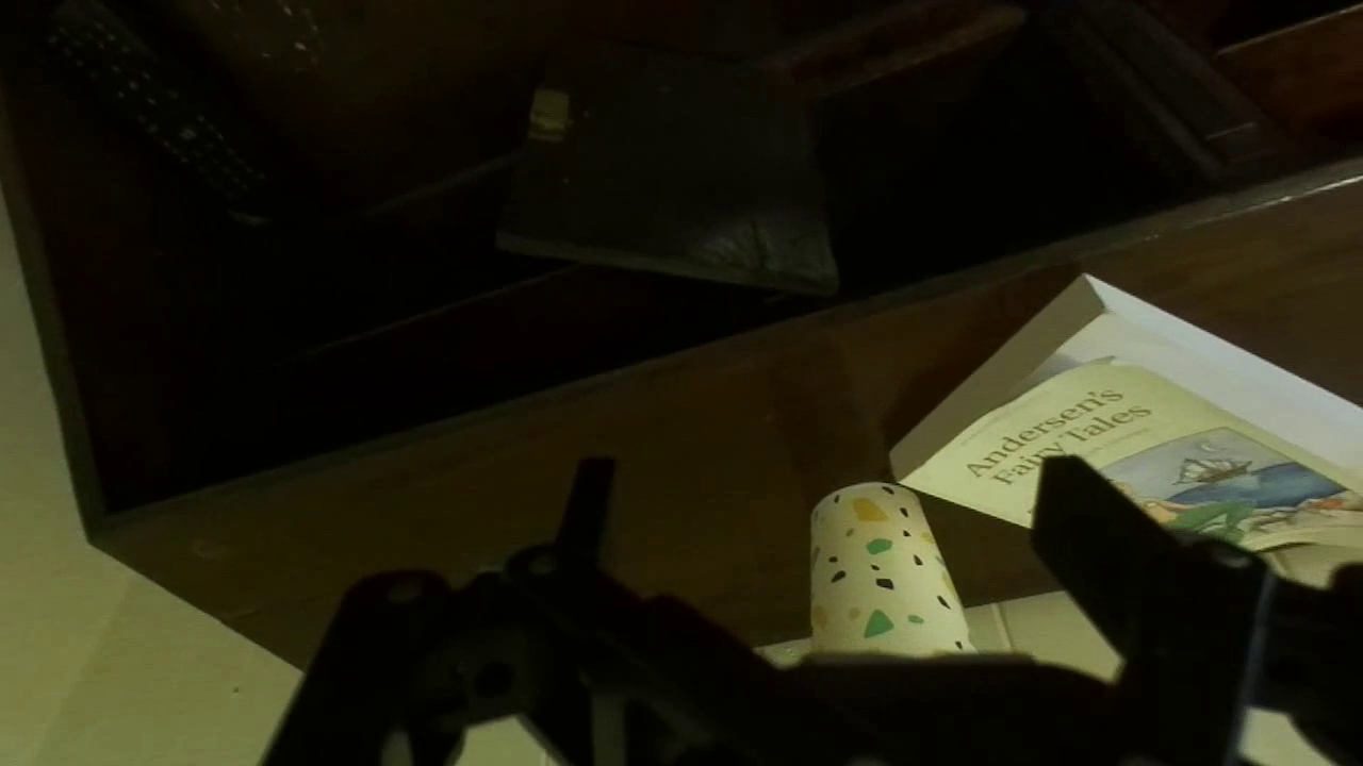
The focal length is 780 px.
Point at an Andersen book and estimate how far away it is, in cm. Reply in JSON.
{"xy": [1151, 405], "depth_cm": 31.7}
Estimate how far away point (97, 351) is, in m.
0.42
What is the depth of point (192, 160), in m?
0.54
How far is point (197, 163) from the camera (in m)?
0.54
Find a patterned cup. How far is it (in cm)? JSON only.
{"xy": [888, 576], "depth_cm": 35.8}
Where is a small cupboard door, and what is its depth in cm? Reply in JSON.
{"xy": [682, 181], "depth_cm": 37.8}
